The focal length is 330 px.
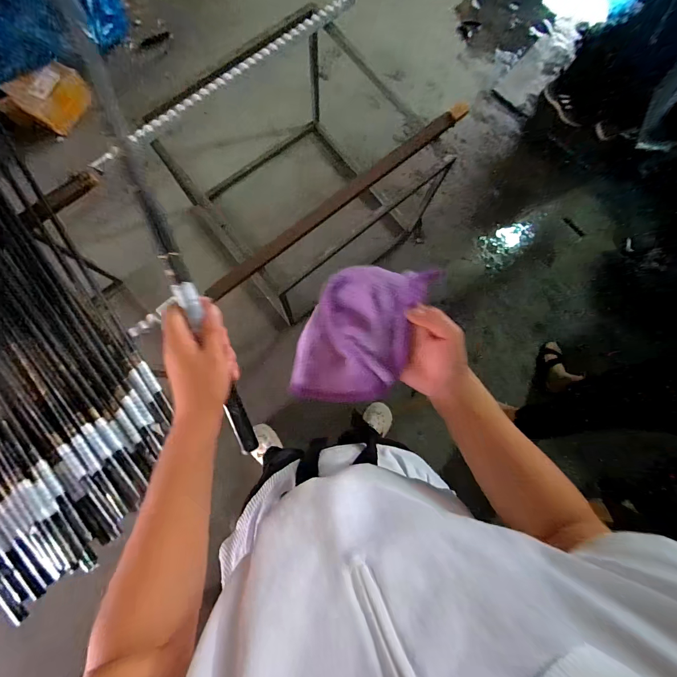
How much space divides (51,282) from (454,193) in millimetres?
1416

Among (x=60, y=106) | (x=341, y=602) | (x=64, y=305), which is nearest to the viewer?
(x=341, y=602)

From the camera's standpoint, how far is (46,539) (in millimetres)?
668

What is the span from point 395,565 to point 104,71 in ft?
6.370

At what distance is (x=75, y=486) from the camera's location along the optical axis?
68.2cm

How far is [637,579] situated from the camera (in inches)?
8.15

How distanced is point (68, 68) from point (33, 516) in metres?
1.612

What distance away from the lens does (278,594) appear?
0.776ft

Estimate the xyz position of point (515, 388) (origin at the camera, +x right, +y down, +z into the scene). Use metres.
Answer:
(0.594, 0.169, 1.116)

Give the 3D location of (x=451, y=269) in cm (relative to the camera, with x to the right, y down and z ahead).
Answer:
(50.8, -31.1, 149.2)

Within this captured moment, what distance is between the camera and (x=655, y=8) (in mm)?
1103

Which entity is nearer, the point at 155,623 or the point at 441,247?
the point at 155,623

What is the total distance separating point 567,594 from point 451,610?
0.233ft

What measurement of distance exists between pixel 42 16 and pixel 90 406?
1533 mm

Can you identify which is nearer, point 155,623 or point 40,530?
point 155,623

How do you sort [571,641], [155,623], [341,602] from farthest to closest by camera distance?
[155,623]
[341,602]
[571,641]

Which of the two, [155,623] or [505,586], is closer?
[505,586]

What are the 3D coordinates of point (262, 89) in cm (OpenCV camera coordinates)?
(-31.9, -104.2, 139.2)

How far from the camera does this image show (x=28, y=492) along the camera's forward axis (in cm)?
67.1

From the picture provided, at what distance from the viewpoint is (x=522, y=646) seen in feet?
0.588

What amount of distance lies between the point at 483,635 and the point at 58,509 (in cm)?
82.7

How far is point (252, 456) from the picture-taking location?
3.954 feet

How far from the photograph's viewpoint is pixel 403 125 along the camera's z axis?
1409mm
